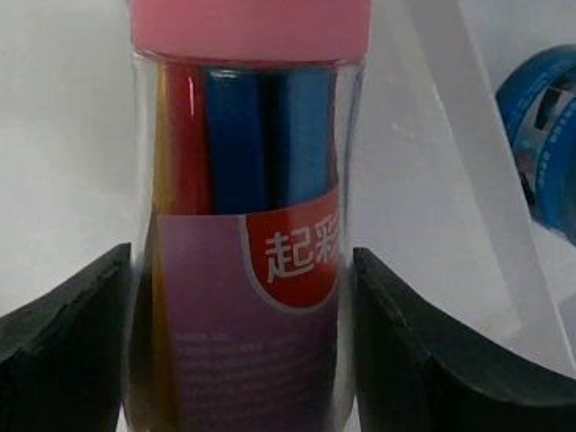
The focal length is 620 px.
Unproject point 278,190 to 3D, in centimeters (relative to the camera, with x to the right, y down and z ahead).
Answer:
(-0.2, -0.4, 10.8)

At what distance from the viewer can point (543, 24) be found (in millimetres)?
213

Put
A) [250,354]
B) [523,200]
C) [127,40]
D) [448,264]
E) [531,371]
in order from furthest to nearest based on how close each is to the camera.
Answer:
[448,264] > [523,200] > [127,40] > [250,354] > [531,371]

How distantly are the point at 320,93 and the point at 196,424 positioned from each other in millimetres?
66

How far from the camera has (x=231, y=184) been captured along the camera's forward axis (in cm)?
10.6

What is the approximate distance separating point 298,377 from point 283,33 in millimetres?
65

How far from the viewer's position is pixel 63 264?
0.192 meters

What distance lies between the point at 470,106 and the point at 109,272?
5.39 inches

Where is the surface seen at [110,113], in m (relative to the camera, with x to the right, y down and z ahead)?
(-0.052, -0.030, 0.177)

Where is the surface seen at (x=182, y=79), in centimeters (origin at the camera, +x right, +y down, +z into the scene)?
(-1.8, -2.3, 10.1)

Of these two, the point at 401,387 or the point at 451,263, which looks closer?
the point at 401,387

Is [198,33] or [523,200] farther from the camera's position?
[523,200]

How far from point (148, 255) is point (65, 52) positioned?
81mm

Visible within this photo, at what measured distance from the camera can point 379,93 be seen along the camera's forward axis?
0.666 ft

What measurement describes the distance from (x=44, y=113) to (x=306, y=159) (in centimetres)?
9.7

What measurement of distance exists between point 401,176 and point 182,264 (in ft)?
0.412

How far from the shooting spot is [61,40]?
0.538 feet

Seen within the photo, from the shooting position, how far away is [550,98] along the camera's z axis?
198mm

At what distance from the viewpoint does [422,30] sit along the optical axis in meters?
0.198

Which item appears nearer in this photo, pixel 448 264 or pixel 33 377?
pixel 33 377

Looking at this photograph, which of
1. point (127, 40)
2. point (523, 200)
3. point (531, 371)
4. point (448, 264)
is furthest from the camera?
point (448, 264)

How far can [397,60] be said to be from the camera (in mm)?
200

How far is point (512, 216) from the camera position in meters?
0.230
